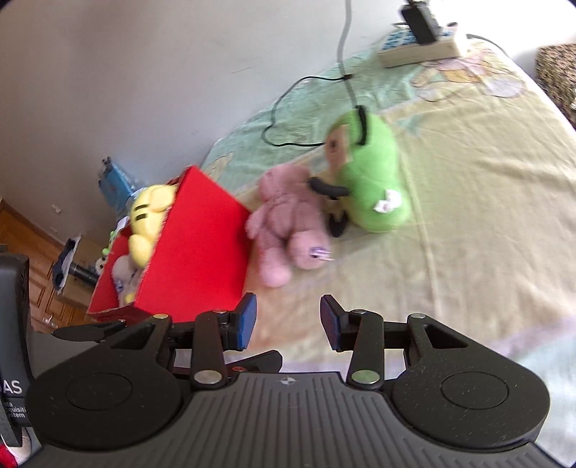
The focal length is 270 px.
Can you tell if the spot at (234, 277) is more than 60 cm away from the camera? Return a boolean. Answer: False
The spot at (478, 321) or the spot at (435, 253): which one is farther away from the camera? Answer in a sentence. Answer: That would be the spot at (435, 253).
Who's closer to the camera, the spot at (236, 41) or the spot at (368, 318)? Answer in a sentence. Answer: The closer one is the spot at (368, 318).
